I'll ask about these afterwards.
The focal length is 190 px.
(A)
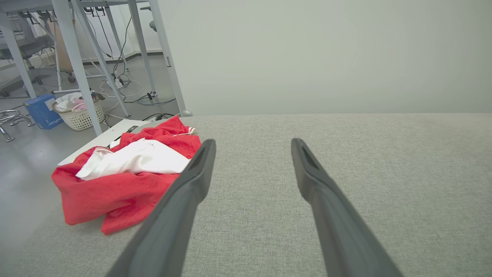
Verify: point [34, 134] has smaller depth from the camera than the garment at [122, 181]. Nope.
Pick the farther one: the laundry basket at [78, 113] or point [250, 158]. laundry basket at [78, 113]
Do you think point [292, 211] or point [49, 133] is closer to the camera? point [292, 211]
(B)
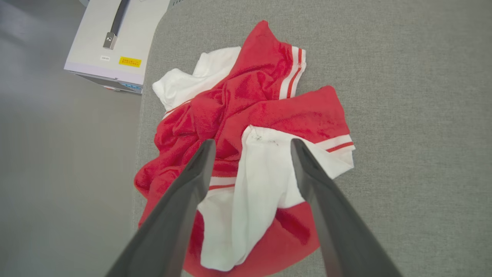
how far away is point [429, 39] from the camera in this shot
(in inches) 7.8
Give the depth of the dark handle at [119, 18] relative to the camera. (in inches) 19.3
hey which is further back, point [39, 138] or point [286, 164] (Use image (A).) point [39, 138]
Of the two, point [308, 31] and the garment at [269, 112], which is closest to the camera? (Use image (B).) garment at [269, 112]
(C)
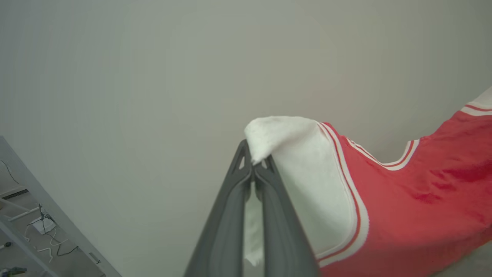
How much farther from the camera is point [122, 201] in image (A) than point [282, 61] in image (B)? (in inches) 1.3
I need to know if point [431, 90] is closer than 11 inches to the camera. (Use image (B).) Yep.
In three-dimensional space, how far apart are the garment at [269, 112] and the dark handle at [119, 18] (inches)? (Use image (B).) 22.4
